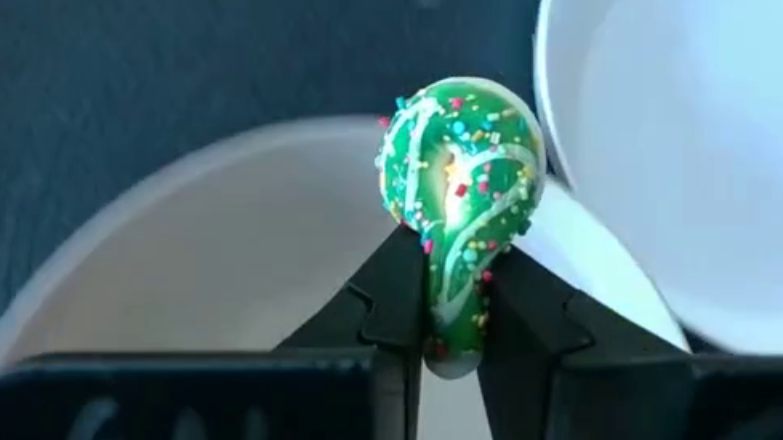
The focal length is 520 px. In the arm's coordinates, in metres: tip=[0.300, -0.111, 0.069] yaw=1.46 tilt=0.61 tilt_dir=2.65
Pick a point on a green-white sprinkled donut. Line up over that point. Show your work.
Green-white sprinkled donut: pixel (460, 180)
Spot straight below the gripper: (452, 250)
Gap right in the image ≈ -0.007 m
Gap up in the image ≈ 0.010 m
Image right, in the arm's axes = (cos(yaw), sin(yaw)) = (cos(1.46), sin(1.46)) = (0.111, 0.994)
Image up, in the arm's axes = (-sin(yaw), cos(yaw)) = (-0.994, 0.111)
Move = gap right * image right + gap up * image up = -0.007 * (0.111, 0.994) + 0.010 * (-0.994, 0.111) = (-0.011, -0.006) m
Goal = tip + move = (0.300, -0.111) + (-0.011, -0.006) = (0.289, -0.117) m
Distance to move = sqrt((-0.011)^2 + (-0.006)^2) = 0.013 m
Lined up before moving (within 0.02 m)? 0.013 < 0.02, so yes
